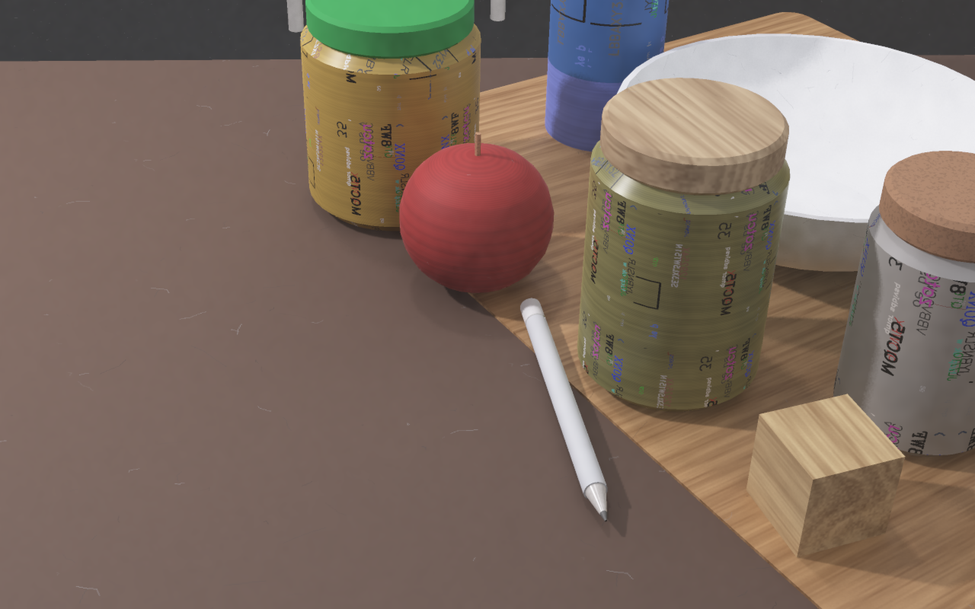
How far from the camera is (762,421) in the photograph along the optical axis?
0.48m

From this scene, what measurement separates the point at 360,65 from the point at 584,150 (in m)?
0.16

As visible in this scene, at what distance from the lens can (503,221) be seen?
22.40 inches

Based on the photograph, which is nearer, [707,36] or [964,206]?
[964,206]

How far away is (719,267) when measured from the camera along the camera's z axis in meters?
0.50

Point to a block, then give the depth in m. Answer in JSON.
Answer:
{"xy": [823, 474], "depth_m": 0.459}

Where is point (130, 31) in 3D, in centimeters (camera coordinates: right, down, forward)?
(-65.5, -50.1, 251.4)

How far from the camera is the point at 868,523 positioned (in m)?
0.48

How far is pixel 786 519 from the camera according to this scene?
1.572ft

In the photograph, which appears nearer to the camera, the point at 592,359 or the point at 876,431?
the point at 876,431

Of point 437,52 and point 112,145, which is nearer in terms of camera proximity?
point 437,52

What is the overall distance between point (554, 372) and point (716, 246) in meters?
0.09

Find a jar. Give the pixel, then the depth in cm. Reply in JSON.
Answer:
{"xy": [681, 241], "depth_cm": 49.0}

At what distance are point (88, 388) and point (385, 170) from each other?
0.17 m

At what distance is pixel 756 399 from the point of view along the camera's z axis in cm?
54.9

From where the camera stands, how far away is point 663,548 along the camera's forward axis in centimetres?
48.1

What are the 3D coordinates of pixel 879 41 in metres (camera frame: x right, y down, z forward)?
(0.729, -0.490, 2.548)

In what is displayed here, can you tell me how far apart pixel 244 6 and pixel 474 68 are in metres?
2.10

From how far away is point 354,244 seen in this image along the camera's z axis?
2.102 ft
